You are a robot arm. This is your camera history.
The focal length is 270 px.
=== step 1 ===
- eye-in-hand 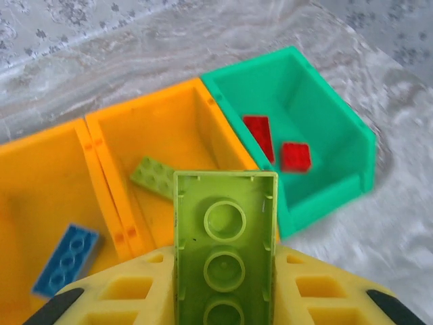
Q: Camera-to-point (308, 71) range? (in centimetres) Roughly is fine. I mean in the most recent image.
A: 29 cm
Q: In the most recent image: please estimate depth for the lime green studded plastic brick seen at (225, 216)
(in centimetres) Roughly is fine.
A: 8 cm
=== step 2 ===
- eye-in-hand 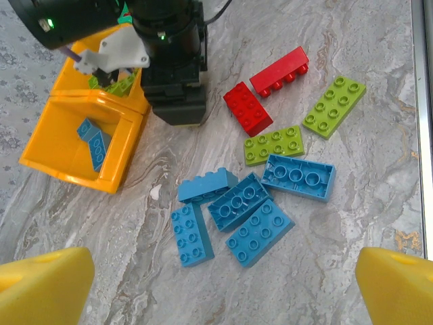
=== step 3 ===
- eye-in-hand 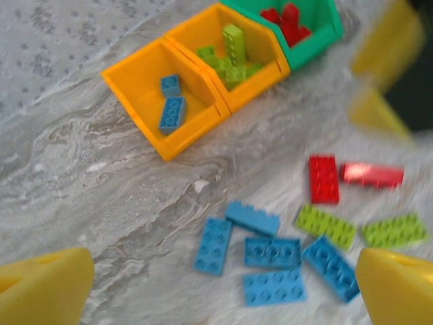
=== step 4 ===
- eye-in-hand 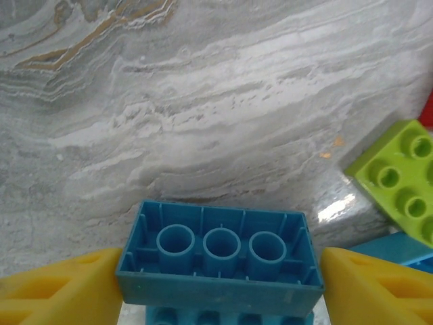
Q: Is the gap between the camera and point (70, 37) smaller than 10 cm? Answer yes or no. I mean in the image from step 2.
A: no
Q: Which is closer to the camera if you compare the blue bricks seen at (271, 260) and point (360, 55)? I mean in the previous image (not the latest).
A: point (360, 55)
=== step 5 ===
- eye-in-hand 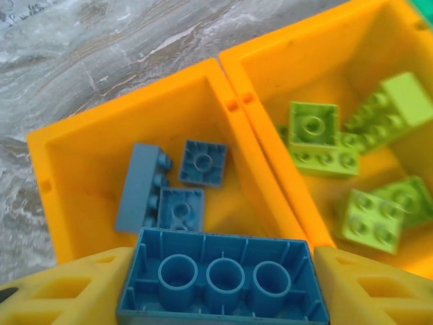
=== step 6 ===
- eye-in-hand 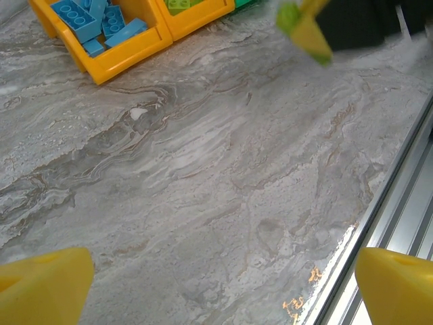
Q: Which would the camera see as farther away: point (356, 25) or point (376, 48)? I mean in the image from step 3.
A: point (356, 25)
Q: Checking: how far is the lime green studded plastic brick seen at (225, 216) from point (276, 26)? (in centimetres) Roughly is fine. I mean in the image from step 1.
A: 45 cm
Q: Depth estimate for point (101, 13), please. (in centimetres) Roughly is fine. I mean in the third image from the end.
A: 10 cm
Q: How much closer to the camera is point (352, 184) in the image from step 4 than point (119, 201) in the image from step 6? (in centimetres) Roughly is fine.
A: 18 cm
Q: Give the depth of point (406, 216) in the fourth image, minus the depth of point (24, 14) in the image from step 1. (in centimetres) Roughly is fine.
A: -25 cm
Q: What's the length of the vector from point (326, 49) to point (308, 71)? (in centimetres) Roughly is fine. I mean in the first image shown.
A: 17 cm
